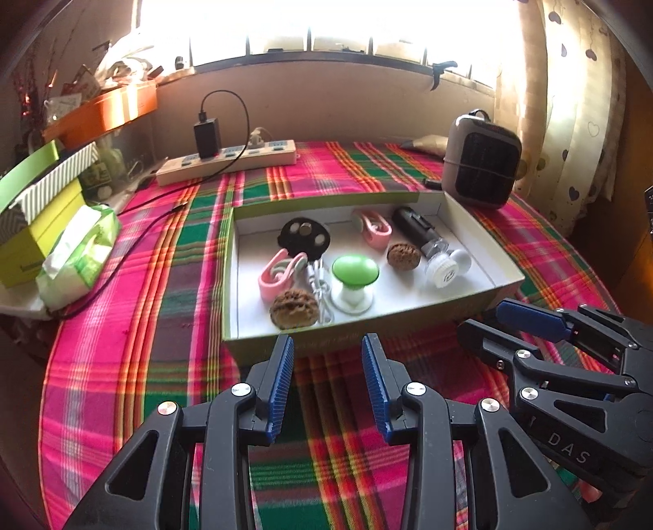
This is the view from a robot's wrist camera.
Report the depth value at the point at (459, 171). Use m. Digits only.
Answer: 0.287
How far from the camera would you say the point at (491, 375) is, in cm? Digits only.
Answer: 14.9
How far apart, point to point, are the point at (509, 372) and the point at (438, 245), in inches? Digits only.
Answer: 6.0
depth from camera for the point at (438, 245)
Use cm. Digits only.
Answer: 22.0
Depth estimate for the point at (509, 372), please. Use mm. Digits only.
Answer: 88
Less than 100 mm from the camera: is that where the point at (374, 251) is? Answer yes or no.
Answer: no
